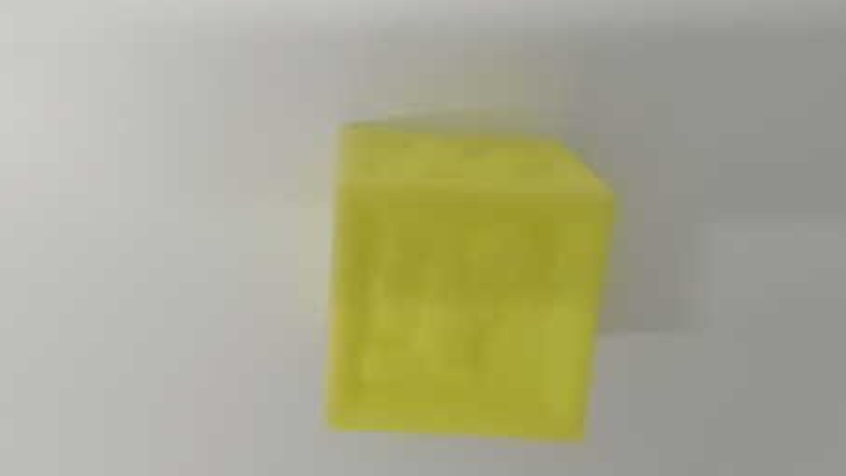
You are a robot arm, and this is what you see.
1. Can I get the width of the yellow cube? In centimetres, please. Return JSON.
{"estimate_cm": 5.4}
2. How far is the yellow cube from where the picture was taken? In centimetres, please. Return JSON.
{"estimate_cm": 18.9}
